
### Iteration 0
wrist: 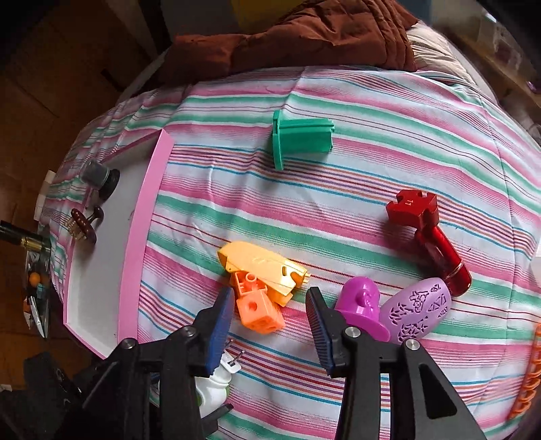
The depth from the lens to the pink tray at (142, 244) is 8.0 inches.
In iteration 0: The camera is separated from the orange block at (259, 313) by 5.1 inches.

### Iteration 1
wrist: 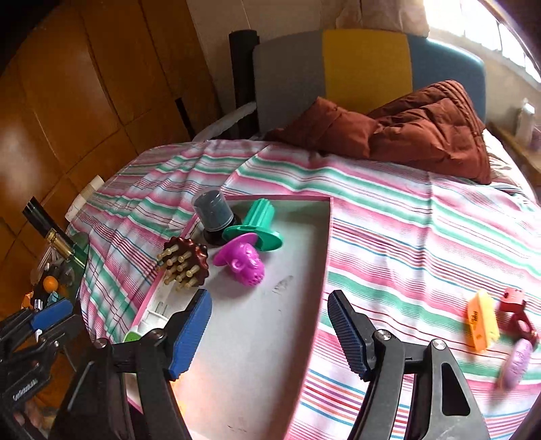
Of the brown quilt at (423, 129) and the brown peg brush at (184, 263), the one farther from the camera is the brown quilt.
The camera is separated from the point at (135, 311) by 9.1 inches.
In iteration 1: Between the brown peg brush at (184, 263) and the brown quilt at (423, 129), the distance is 18.0 inches.
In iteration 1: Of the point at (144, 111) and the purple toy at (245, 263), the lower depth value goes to the purple toy at (245, 263).
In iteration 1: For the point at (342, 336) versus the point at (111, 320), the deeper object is the point at (111, 320).
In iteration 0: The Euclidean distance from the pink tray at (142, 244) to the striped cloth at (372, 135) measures 11.2 inches.
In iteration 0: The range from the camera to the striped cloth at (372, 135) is 7.5 inches.
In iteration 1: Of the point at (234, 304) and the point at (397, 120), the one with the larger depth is the point at (397, 120).
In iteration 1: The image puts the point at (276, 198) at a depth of 10.8 inches.
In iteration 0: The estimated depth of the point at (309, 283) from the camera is 6.5 inches.
